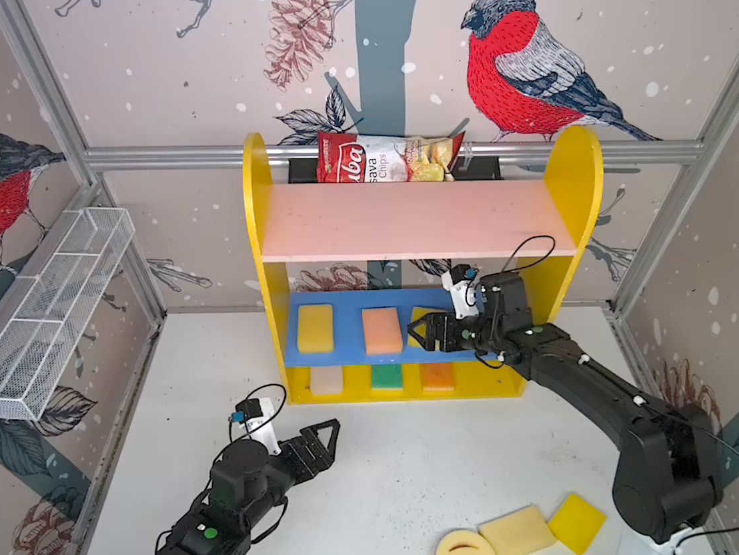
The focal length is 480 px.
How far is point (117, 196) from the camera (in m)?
1.028
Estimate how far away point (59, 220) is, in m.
0.886
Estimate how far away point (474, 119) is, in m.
0.928
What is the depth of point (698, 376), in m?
0.988
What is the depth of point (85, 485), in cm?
97.3
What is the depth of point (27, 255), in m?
0.813
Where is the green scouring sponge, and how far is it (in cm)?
(385, 377), 106.7 cm
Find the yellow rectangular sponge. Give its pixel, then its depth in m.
(315, 328), 0.976 m
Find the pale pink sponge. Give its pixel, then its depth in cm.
(325, 380), 104.8 cm
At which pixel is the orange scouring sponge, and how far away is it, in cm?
(437, 377), 106.2 cm
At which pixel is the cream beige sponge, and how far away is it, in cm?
(519, 533), 85.8 cm
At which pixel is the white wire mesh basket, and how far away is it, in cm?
(19, 373), 71.7 cm
